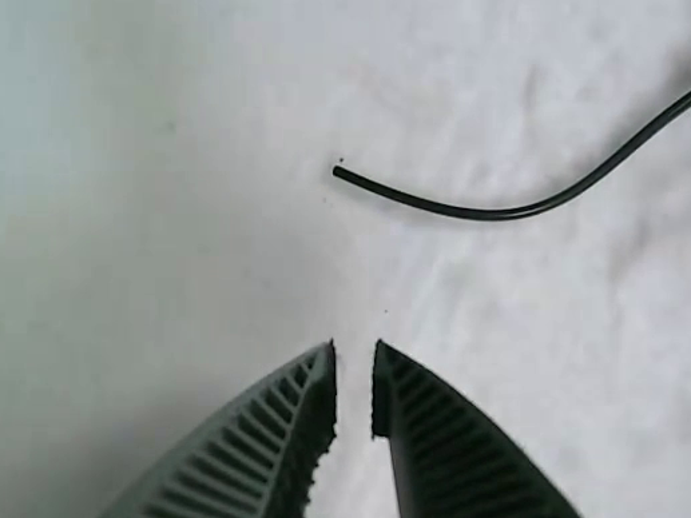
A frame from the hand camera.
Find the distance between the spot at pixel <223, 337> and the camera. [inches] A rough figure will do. From where the picture was taken, the spot at pixel <223, 337> is about 6 inches away.
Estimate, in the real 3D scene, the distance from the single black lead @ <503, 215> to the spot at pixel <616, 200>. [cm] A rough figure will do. The straight-line distance between the single black lead @ <503, 215> and the spot at pixel <616, 200> is 3 centimetres.
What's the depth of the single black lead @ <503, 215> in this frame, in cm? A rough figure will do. The single black lead @ <503, 215> lies at roughly 15 centimetres from the camera.
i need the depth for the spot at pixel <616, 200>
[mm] The spot at pixel <616, 200> sits 154 millimetres from the camera.
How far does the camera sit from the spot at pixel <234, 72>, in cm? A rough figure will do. Measured from the camera, the spot at pixel <234, 72> is 17 centimetres away.
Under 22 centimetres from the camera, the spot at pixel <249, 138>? yes
